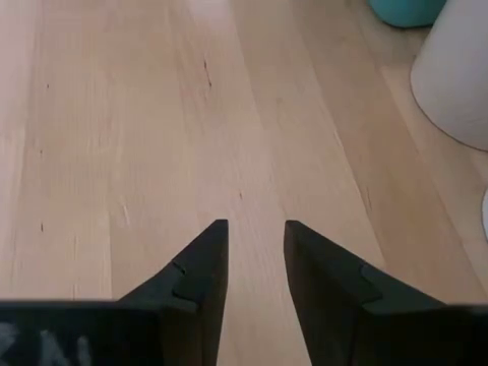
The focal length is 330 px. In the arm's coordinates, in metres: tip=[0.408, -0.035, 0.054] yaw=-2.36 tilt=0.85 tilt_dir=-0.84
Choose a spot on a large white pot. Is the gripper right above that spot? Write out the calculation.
Large white pot: at (482, 74)
Spot straight below the gripper: (240, 280)
Offset right in the picture: about 0.130 m
Offset up in the picture: about 0.099 m
Picture right, in the arm's axes = (cos(yaw), sin(yaw)) = (cos(-2.36), sin(-2.36)) = (-0.710, -0.704)
Picture up, in the arm's axes = (-sin(yaw), cos(yaw)) = (0.704, -0.710)
Move = offset right * picture right + offset up * picture up = 0.130 * (-0.710, -0.704) + 0.099 * (0.704, -0.710) = (-0.023, -0.162) m
Goal = tip + move = (0.408, -0.035) + (-0.023, -0.162) = (0.385, -0.197) m
Distance to move = sqrt((-0.023)^2 + (-0.162)^2) = 0.164 m
Lined up (within 0.02 m)? 0.164 >= 0.02, so no
